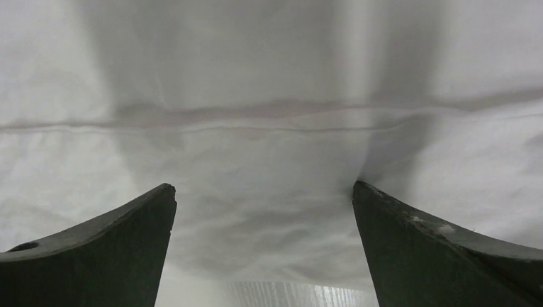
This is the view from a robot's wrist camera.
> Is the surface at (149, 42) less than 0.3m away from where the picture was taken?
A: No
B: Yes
B
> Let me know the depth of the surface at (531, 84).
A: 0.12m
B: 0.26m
A
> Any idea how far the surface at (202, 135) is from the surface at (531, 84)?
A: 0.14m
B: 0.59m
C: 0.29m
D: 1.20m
A
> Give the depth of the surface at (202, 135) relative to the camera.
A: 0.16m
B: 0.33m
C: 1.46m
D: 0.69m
A
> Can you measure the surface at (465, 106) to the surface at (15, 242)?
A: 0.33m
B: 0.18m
A
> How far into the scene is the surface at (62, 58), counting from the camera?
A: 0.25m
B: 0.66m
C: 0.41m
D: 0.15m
D
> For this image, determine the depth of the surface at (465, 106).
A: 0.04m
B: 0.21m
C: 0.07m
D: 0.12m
D
